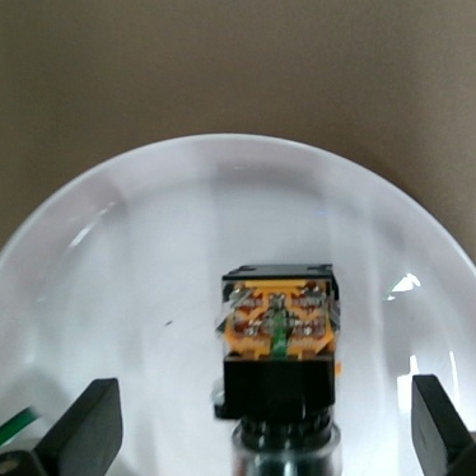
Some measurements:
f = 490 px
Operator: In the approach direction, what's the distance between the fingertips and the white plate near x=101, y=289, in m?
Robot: 0.014 m.
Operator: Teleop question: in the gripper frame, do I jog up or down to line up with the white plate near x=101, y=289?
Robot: Up.
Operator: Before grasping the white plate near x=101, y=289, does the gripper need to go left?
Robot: Yep.
